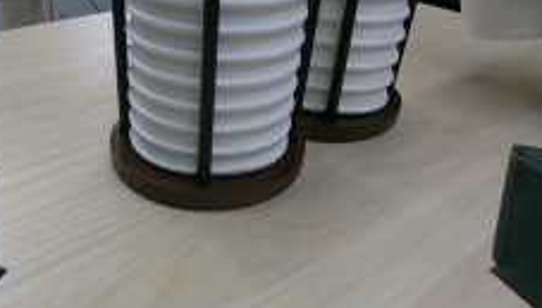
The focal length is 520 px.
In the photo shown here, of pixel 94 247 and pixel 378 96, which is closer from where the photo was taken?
pixel 94 247

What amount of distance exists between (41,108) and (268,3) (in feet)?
0.596

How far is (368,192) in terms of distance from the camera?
27.5 centimetres

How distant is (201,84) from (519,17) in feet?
0.836

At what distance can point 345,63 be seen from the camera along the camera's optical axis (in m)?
0.292

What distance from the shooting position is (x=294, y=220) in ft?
0.812

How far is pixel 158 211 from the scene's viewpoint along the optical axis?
241mm

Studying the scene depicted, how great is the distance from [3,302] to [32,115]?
0.151m

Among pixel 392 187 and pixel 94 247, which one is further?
pixel 392 187

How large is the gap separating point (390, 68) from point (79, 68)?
0.220 m

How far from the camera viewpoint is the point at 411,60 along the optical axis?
1.464 ft

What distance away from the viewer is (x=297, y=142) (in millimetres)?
285

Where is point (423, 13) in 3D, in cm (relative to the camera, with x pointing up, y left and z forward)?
(15.2, -16.2, 57.3)

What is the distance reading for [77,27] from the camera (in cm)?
44.7

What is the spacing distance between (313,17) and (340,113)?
7.5cm

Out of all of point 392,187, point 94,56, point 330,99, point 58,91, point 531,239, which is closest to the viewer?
point 531,239

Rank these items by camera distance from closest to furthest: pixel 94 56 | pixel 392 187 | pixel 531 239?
pixel 531 239
pixel 392 187
pixel 94 56

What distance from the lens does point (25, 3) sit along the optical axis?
4.905 ft

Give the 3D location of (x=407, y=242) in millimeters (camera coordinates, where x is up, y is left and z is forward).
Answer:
(-39, -60, 244)

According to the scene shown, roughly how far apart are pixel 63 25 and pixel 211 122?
299 mm

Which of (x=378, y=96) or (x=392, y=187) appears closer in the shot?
(x=392, y=187)

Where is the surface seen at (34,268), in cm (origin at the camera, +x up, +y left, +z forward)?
(-4.6, 9.5, 20.0)

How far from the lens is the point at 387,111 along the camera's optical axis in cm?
33.1
